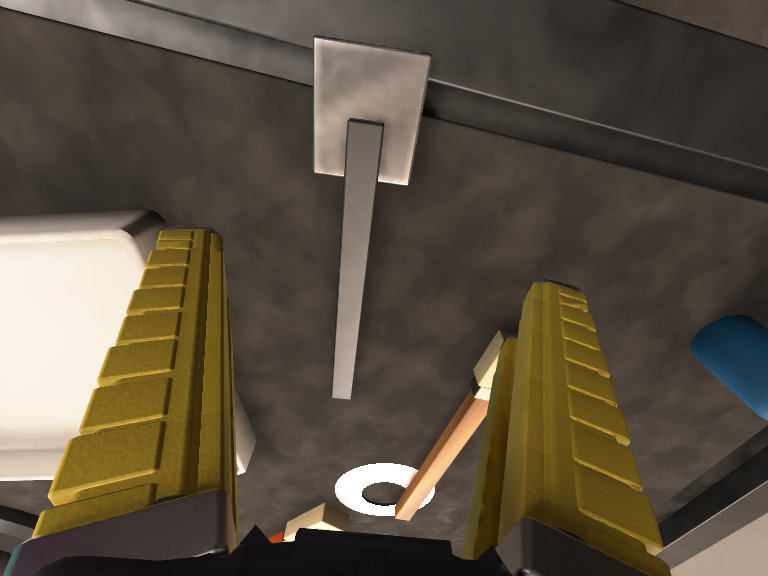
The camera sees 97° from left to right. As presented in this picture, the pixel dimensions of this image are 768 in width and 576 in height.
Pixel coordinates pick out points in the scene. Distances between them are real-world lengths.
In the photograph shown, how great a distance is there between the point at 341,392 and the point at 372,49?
324 mm

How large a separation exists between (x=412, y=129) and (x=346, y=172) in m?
0.052

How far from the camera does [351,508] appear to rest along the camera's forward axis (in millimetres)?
537

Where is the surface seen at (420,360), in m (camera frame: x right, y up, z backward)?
(0.039, -0.078, -0.365)

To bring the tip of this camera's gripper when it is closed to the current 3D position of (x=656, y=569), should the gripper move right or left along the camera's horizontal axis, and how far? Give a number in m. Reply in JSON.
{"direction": "right", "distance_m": 0.047}

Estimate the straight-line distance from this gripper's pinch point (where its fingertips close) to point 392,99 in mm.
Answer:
138

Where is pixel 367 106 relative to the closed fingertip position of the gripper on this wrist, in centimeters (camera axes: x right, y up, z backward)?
(-0.7, 11.9, -6.8)

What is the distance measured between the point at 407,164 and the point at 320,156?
0.198 ft

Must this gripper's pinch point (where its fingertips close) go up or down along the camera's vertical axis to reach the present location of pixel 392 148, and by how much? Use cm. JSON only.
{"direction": "up", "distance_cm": 9.8}

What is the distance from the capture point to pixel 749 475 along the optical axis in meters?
0.470

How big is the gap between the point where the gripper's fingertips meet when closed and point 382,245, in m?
0.151

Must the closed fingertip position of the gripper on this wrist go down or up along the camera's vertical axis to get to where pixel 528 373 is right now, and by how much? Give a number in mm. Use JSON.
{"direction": "down", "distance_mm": 19}

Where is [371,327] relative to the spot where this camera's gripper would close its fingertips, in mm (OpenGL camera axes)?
(-9, -36, -194)

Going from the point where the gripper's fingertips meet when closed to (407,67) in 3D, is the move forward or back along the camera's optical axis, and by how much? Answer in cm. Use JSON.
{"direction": "forward", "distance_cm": 5.5}

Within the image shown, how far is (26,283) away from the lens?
315 millimetres

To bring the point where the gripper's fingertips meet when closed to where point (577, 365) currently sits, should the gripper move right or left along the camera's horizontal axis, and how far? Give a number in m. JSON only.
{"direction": "right", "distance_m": 0.058}

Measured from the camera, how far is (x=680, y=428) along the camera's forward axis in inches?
16.77

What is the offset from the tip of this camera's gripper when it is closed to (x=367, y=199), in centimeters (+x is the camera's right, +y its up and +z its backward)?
(-0.8, 6.8, -9.9)

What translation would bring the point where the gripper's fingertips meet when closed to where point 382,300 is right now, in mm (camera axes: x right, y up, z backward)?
(2, -8, -176)

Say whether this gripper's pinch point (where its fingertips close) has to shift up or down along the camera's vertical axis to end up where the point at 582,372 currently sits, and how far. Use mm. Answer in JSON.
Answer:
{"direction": "down", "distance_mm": 19}
